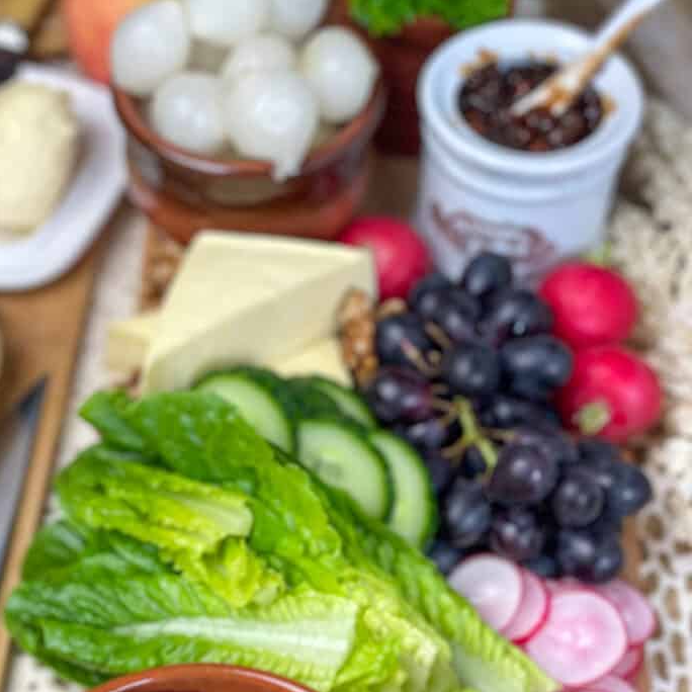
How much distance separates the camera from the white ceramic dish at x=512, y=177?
67.2 cm.

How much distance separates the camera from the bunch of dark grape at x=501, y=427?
63.4 cm.

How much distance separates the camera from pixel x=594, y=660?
59.5 cm.

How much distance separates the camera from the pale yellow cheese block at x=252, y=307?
64.4 cm.

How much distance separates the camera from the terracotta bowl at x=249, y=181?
66.8 cm.

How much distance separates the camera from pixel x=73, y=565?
58.0 cm.

